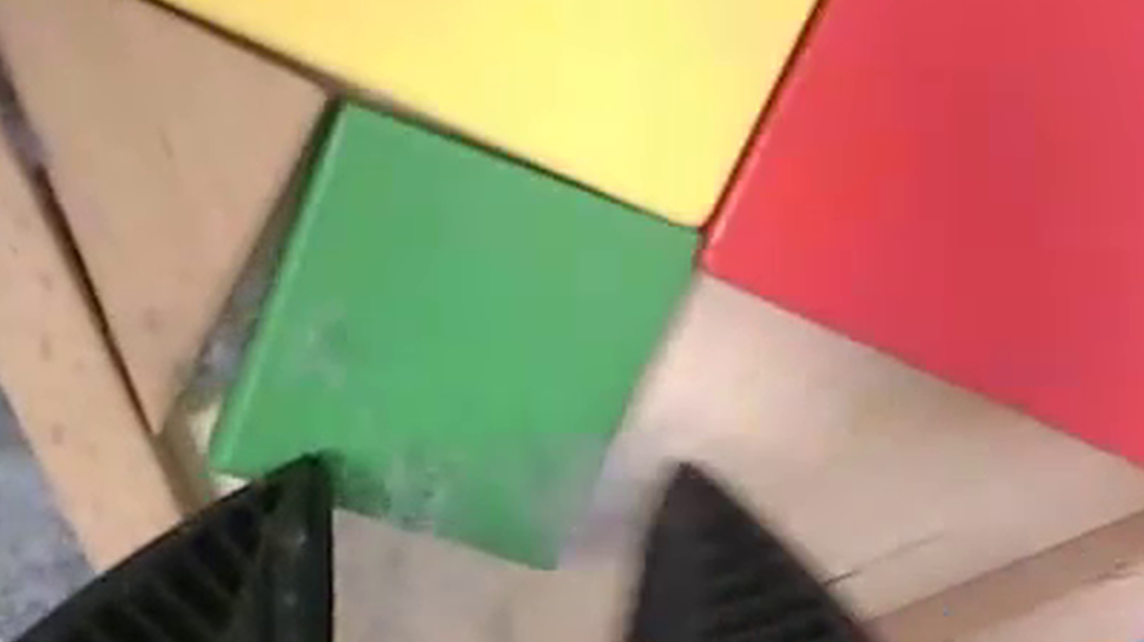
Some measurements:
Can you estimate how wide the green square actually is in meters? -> 0.037 m
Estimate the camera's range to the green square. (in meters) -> 0.121 m
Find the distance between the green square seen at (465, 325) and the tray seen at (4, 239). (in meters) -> 0.042 m
